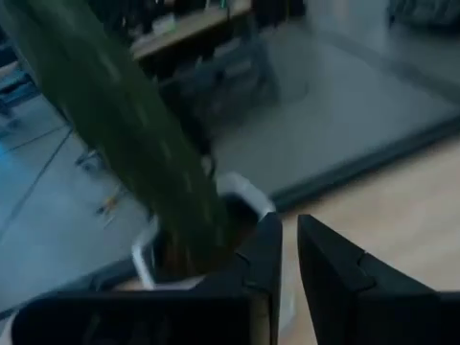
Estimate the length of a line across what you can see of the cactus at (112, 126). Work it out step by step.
Physical size ≈ 6.2 cm
Opposite edges: (89, 146), (156, 90)
Size in pixels = √((156 - 89)² + (146 - 90)²) = 87 px
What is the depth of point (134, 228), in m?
2.005
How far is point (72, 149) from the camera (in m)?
3.489
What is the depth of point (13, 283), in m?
2.025
